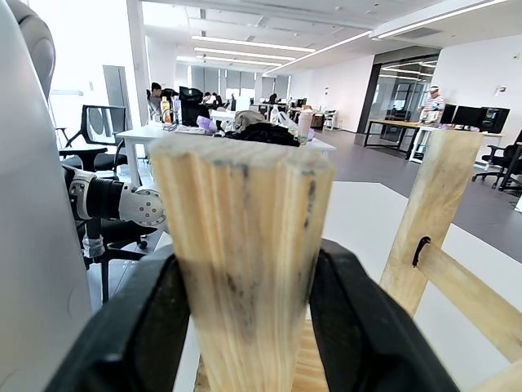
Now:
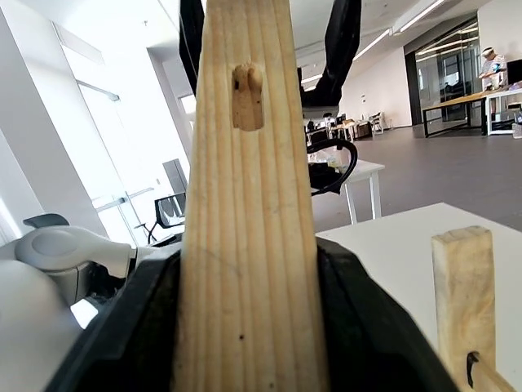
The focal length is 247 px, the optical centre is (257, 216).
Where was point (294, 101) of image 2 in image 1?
moved
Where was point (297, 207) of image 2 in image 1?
moved
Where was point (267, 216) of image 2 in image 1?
moved
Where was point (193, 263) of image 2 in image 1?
moved
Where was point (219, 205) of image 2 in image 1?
moved
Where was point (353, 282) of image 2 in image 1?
on the gripper
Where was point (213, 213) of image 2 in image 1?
moved
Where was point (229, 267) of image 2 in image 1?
moved
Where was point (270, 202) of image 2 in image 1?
moved
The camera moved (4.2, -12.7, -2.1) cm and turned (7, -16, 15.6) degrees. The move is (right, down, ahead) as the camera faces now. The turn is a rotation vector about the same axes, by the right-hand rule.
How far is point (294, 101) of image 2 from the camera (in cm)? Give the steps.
Match in image 1: it moved, so can't triangulate
Depth: about 9.3 cm
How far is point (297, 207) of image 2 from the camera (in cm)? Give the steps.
Match in image 1: it moved, so can't triangulate
Depth: about 8.1 cm
